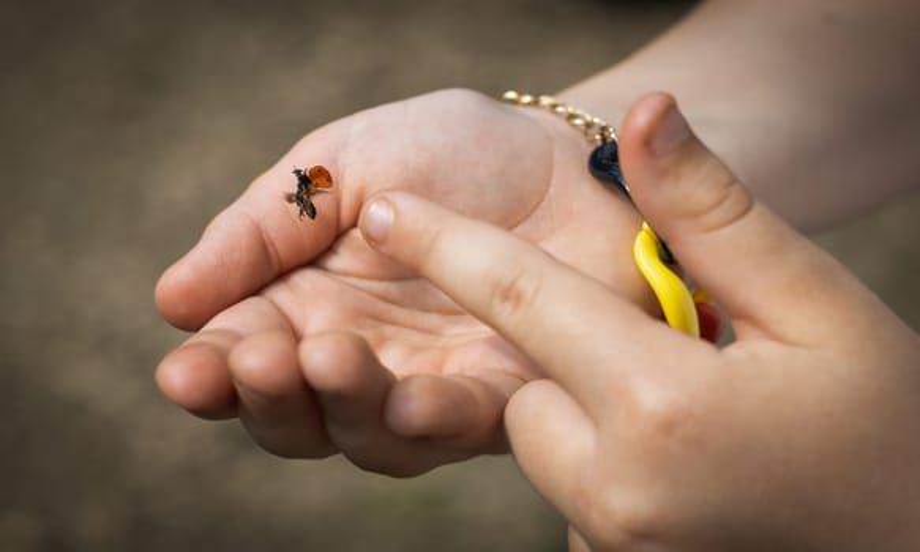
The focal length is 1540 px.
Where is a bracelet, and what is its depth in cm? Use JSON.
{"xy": [647, 242], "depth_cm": 26.4}
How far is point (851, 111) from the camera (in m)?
0.327
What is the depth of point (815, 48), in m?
0.336
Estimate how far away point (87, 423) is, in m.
0.357
